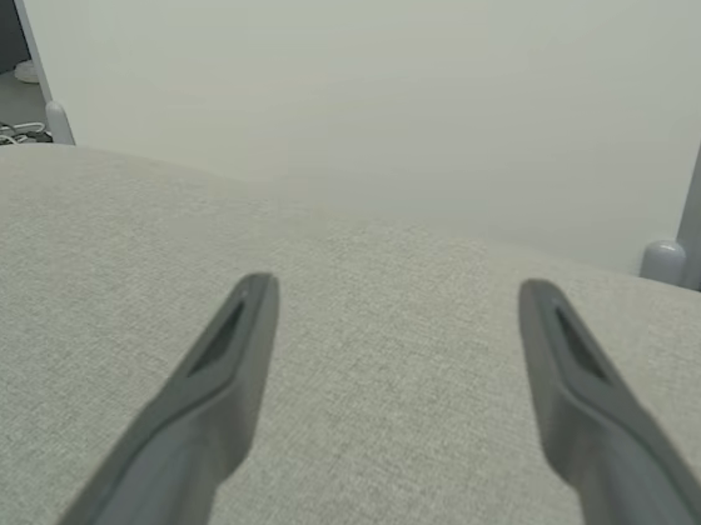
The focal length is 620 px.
1. please estimate depth for the spot at pixel x=309, y=95
I need it in centimeters. Roughly is fine. Return JSON.
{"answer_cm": 73}
2. Tell me by how much the spot at pixel x=438, y=258 is farther from the camera than the spot at pixel x=65, y=444. I need it in centimeters. Roughly is fine. Return JSON.
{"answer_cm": 12}
3. Is the spot at pixel x=189, y=481 less than 3 cm away from where the picture was taken? Return JSON.
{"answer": false}
4. Depth estimate for the pale partition wall located at x=408, y=6, please. I need it in centimeters. Roughly is fine. Return JSON.
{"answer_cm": 61}
5. Please report the distance between the lens and the spot at pixel x=296, y=15. I need it in centimeters. Roughly is fine. Return JSON.
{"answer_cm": 69}
6. Distance of the spot at pixel x=438, y=258 relative to the pale partition wall located at x=408, y=6 (centimeters)? Roughly is fine. Return JSON.
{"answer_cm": 36}
7. Can you tell me whether the spot at pixel x=577, y=233 or the spot at pixel x=548, y=400 is closer to the camera? Return JSON.
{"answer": "spot at pixel x=548, y=400"}
